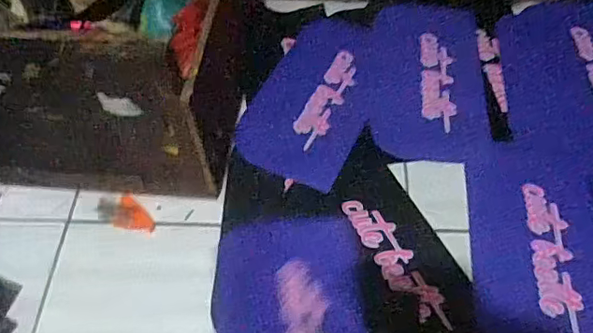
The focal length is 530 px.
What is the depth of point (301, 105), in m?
0.713
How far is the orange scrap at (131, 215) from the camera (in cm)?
61.8
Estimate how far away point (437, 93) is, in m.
0.723
